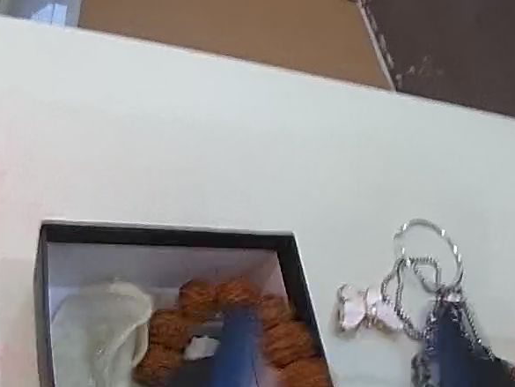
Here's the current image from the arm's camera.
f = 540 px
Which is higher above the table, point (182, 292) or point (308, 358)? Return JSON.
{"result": "point (308, 358)"}

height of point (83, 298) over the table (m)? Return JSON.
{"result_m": 0.022}

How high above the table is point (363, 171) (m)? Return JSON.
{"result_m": 0.000}

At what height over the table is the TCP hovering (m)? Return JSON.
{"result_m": 0.121}

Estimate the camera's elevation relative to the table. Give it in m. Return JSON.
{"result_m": 0.230}

